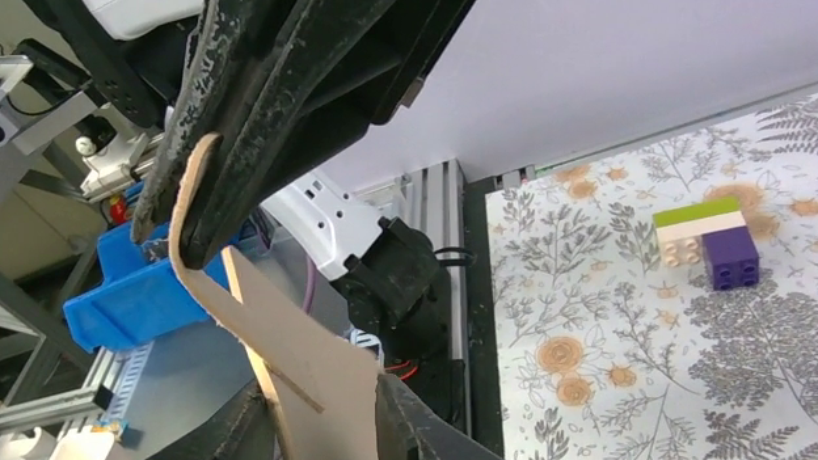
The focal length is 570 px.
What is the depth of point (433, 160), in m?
0.786
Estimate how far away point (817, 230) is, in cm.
46.5
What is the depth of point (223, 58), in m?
0.107
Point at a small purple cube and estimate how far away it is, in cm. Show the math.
Location: (729, 244)
Edges: (725, 229), (737, 286)
Size in the image = sqrt((737 - 725)**2 + (286 - 229)**2) = 58 px
Physical size ~ 4.8 cm
Distance = focal length * physical size / size in the image = 570 * 4.8 / 58 = 47.2 cm
